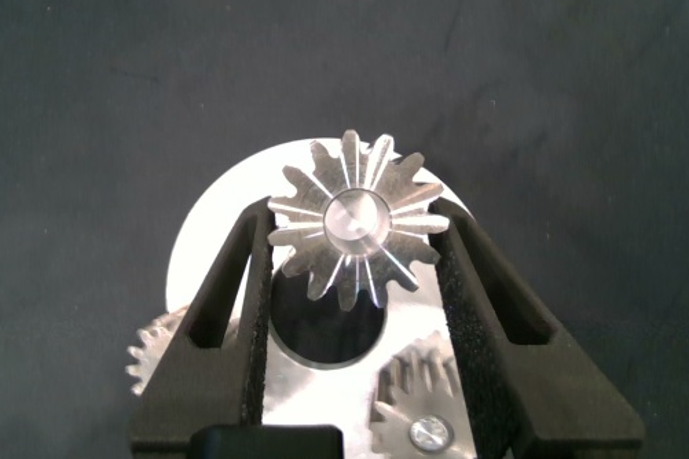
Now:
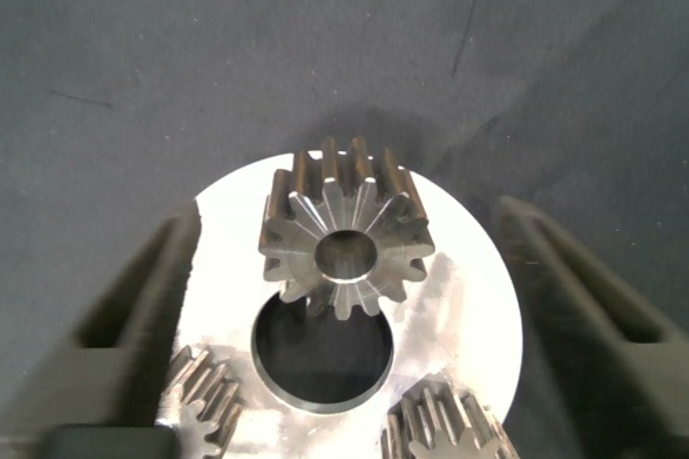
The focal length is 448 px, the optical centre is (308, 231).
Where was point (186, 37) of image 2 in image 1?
[220, 22]
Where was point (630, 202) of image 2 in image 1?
[606, 161]
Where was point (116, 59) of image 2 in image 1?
[163, 41]
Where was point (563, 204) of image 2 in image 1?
[544, 162]
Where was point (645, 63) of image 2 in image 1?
[617, 37]
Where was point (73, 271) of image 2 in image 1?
[121, 219]
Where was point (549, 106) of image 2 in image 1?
[530, 76]
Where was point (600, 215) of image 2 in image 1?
[578, 172]
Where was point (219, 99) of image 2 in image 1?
[246, 73]
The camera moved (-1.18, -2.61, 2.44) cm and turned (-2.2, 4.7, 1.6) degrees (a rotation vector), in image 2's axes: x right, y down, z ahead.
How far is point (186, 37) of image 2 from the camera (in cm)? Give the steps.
Same point in image 1: (220, 22)
Lens distortion: small
Without the rotation = (220, 22) rotated by (2.2, -4.7, -1.6) degrees = (173, -1)
Disparity in y = -1 - 37 = -38 px
Pixels from centre = -1 - 231 = -232 px
Depth = (focal length · move down - pixels from centre · move ahead) / disparity = (448 · (-2.61) - (-232) · 2.44) / (-38) = (-1169.28 - (-566.08)) / (-38) = -603.2 / (-38) = 15.9 cm
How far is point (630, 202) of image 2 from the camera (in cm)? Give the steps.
Same point in image 1: (606, 161)
Lens distortion: small
Without the rotation = (606, 161) rotated by (2.2, -4.7, -1.6) degrees = (555, 140)
Disparity in x = 555 - 630 = -75 px
Pixels from centre = 555 - 308 = 247 px
Depth = (focal length · move right - pixels from centre · move ahead) / disparity = (448 · (-1.18) - 247 · 2.44) / (-75) = (-528.64 - 602.68) / (-75) = -1131.32 / (-75) = 15.1 cm
